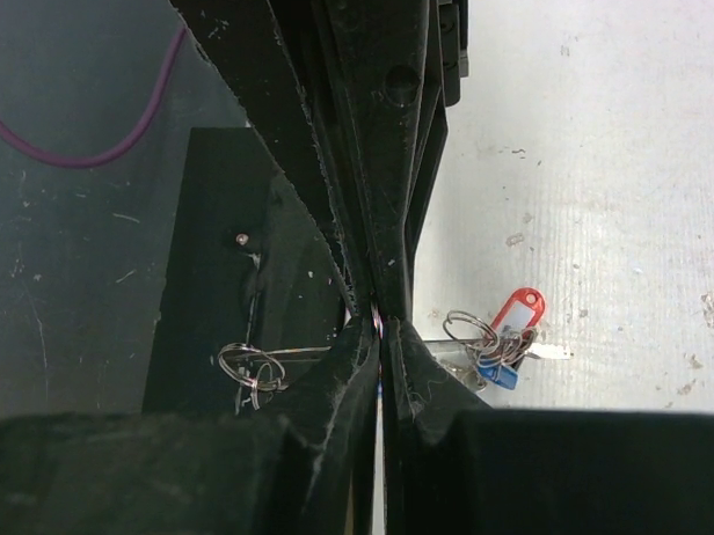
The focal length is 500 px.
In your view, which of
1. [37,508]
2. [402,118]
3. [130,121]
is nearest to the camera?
[37,508]

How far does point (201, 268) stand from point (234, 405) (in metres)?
0.101

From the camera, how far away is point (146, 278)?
1.241ft

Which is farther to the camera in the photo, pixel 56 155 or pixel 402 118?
pixel 56 155

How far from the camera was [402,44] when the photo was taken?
10.3cm

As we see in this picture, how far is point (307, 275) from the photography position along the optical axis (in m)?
0.350

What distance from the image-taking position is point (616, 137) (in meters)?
0.324

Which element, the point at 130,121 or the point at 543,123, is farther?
the point at 130,121

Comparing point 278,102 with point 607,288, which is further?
point 607,288

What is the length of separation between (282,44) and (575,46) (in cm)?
31.3

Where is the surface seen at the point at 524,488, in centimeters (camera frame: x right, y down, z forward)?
(1.0, 1.4, 3.0)

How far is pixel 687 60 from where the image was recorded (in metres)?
0.324

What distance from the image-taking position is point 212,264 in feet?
1.207

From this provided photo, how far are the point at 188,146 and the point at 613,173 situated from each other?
12.14 inches

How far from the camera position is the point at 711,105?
31.4cm

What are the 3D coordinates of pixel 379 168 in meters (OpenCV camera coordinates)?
(0.006, -0.024, 0.122)

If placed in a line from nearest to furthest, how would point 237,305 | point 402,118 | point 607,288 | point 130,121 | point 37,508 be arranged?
point 37,508 < point 402,118 < point 607,288 < point 237,305 < point 130,121

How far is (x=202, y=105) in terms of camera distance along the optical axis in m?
0.402

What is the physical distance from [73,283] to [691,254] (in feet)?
1.415

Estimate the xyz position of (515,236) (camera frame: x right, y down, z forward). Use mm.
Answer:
(104, -20, 324)

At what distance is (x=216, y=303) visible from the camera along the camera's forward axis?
14.19 inches

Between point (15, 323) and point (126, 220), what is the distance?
115 millimetres

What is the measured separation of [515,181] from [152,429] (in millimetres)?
329
